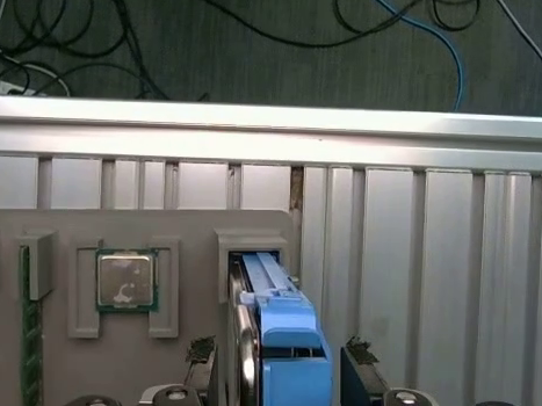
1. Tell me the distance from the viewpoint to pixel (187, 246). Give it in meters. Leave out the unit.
0.279
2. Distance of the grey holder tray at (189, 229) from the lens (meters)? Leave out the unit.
0.281
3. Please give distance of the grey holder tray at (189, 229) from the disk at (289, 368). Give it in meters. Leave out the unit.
0.158
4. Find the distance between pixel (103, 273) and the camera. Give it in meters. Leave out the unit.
0.265
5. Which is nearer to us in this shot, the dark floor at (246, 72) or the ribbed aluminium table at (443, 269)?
ribbed aluminium table
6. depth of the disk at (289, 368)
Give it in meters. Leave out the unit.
0.137
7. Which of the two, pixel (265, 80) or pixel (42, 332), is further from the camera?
pixel (265, 80)
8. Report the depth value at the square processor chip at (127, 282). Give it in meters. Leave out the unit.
0.266
